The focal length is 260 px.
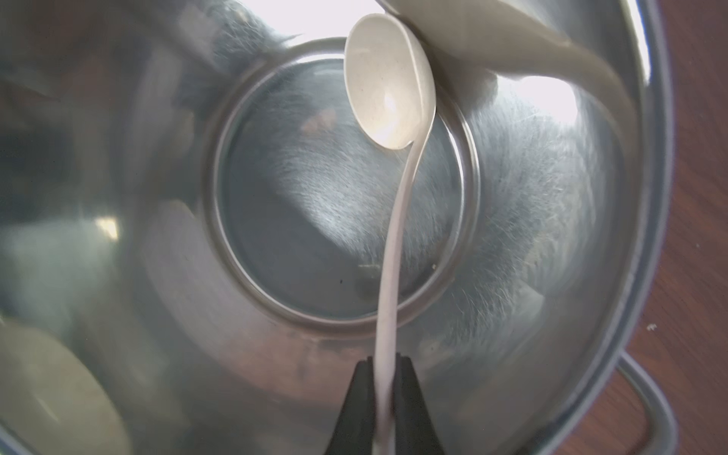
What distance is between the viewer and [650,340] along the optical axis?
0.875ft

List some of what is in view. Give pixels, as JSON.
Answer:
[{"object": "spoon", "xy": [388, 82]}]

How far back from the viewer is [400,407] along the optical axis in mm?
69

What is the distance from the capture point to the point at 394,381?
0.079 metres

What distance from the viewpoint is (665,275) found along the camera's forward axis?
259mm

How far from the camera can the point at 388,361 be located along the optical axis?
0.083m

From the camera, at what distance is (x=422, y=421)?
6.4 cm

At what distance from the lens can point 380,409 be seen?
0.074 metres

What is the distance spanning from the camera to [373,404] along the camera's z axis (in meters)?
0.074
